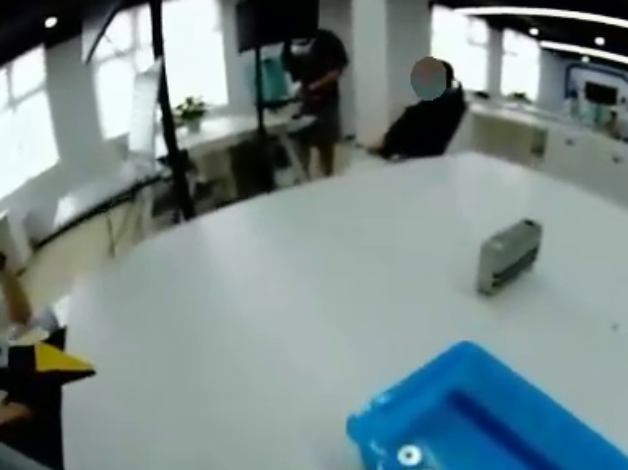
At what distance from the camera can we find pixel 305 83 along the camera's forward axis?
7.259ft

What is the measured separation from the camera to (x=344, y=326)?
1.145 feet

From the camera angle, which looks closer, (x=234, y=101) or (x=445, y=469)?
(x=445, y=469)

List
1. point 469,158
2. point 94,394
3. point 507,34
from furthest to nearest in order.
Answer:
point 507,34, point 469,158, point 94,394

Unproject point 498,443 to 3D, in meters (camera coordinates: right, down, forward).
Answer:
(0.137, 0.154, 0.197)

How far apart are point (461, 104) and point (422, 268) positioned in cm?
158.9

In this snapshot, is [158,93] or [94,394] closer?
[94,394]

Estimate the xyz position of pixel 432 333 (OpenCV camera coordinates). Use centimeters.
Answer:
(12.0, 9.8, 32.4)

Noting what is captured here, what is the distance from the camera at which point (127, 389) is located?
0.30 m

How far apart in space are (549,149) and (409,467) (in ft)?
8.76

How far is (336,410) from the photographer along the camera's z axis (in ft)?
0.84

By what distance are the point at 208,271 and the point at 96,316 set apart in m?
0.19

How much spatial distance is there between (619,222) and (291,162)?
6.725 feet

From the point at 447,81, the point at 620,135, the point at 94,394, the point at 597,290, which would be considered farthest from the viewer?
the point at 620,135

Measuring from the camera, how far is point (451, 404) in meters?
0.24

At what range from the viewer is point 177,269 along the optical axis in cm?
51.5

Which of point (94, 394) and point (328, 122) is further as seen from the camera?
point (328, 122)

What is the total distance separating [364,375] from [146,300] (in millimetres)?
333

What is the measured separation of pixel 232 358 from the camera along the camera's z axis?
32.7 cm

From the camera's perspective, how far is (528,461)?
175 millimetres

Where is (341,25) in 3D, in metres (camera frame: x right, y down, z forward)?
(0.215, -2.852, 4.000)

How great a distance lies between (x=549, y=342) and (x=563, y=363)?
31 mm

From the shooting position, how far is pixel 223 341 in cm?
35.3
